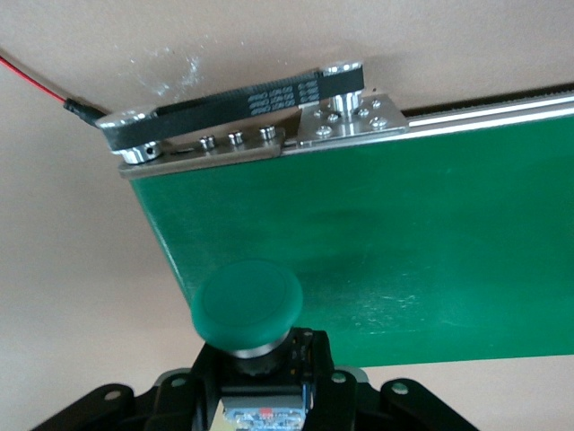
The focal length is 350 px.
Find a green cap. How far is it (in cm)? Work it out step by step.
Location: (247, 304)
Edges: (194, 322), (300, 286)
Size in the image = √((300 - 194)² + (322 - 286)²) = 112 px
Real size ≈ 4.0 cm
Distance from the camera = focal length · real size / size in the image = 350 · 4.0 / 112 = 12.5 cm
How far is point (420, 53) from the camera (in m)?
0.189
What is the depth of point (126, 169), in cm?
16.3
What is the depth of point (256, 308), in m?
0.120
